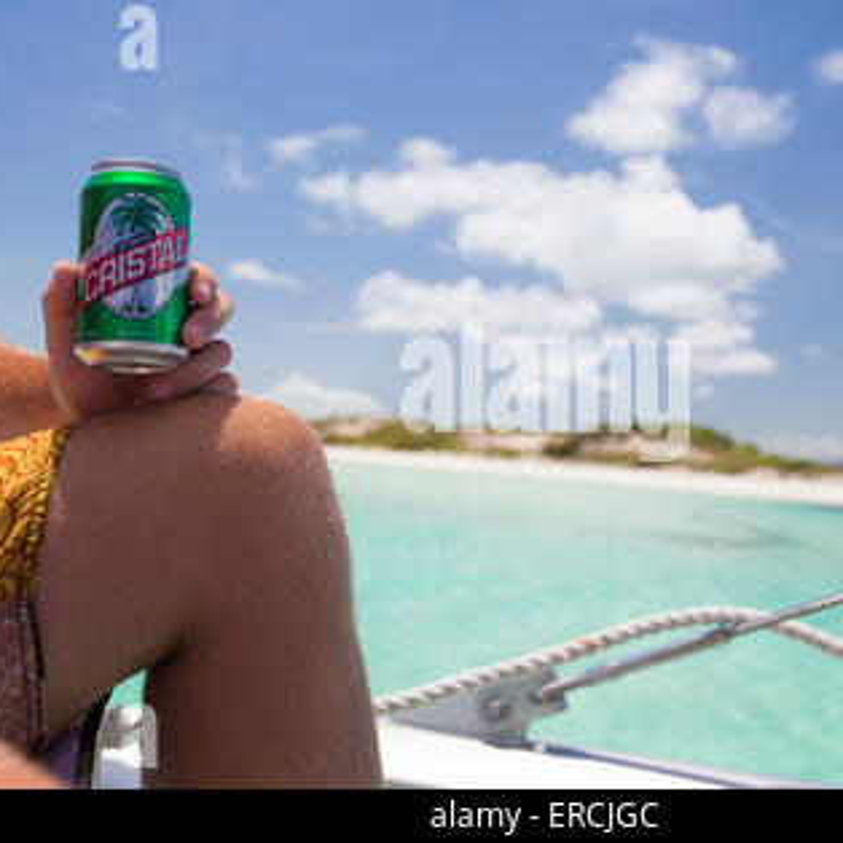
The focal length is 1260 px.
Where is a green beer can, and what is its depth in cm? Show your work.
Location: (132, 267)
Edges: (130, 371), (135, 162)
Span in the image = √((135 - 130)² + (371 - 162)²) = 209 px
True span ≈ 12.1 cm
Distance from the camera = focal length × true span / span in the image = 1260 × 12.1 / 209 = 72.9 cm
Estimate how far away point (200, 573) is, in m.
0.631
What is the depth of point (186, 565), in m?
0.631
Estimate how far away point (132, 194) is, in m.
0.734
